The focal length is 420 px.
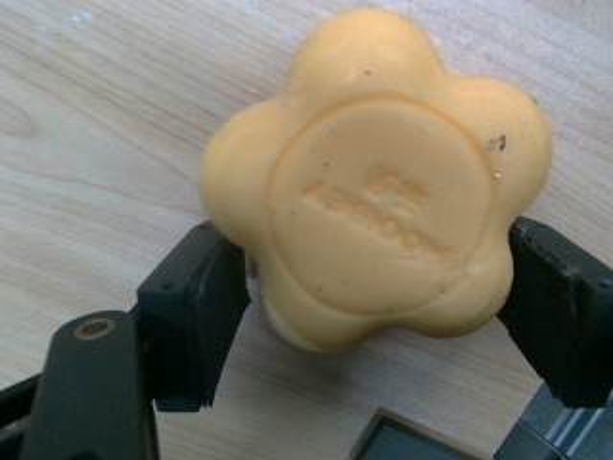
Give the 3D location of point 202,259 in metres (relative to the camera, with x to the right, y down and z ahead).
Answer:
(-0.018, 0.005, 0.074)

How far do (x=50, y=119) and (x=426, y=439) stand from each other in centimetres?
13.3

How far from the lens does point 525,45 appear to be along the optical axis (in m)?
0.090

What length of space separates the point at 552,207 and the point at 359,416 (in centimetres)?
8.0

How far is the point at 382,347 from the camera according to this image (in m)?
0.116

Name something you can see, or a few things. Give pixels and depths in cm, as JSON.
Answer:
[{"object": "orange flower-shaped soap", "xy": [374, 183], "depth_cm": 6.1}]

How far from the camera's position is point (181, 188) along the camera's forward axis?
0.351 feet

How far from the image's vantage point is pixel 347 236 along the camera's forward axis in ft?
0.206

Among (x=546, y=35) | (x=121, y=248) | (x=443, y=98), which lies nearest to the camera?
(x=443, y=98)

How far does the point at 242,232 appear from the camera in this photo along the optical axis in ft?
0.221

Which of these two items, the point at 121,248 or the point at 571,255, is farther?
the point at 121,248

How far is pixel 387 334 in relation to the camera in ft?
0.375

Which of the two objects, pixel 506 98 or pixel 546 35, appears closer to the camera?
pixel 506 98

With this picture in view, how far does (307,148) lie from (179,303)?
0.101ft

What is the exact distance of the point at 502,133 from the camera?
5.9 cm

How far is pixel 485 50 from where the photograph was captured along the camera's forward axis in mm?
91

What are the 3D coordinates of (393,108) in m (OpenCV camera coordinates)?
(0.012, -0.017, 0.058)

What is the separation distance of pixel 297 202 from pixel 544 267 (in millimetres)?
46
